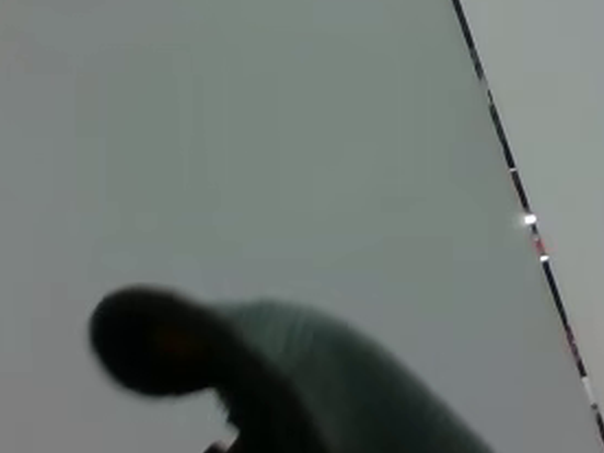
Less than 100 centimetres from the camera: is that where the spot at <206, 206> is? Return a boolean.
true
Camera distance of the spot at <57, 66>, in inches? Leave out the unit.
31.9
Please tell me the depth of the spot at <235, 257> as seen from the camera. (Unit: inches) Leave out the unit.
31.4
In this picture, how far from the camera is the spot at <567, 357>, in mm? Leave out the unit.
777
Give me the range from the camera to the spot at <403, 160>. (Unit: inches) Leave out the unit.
32.3
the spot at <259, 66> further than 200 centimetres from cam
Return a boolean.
false
